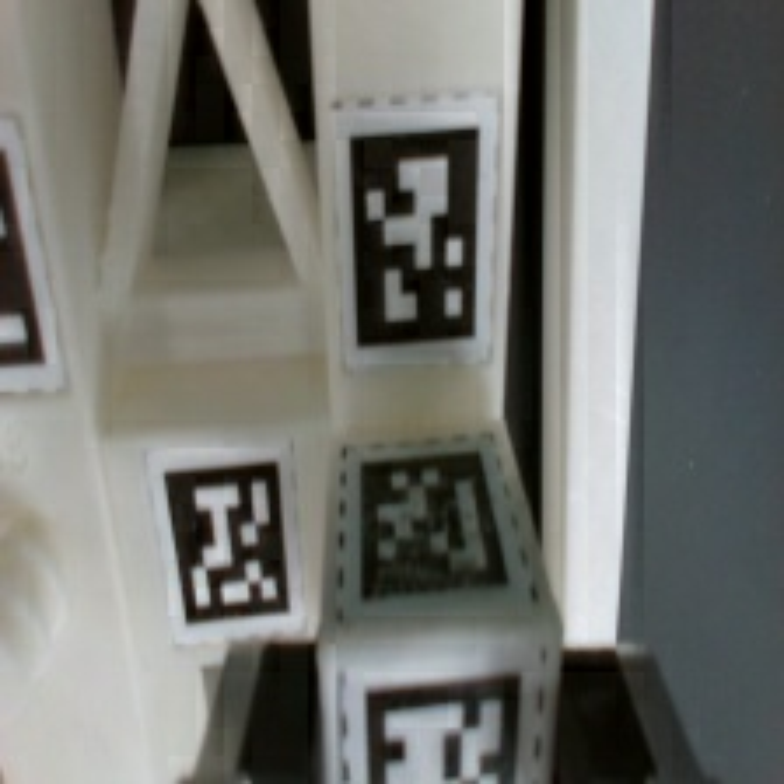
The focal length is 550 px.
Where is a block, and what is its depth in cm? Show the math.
Pixel: (225, 516)
Edges: (161, 548), (294, 537)
Size in the image = √((294 - 161)² + (548 - 537)²) = 133 px
Actual size ≈ 2.8 cm
Depth = focal length × actual size / size in the image = 550 × 2.8 / 133 = 11.6 cm
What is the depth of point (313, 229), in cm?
11.2
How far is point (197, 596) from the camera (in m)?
0.123
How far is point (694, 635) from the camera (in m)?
0.253
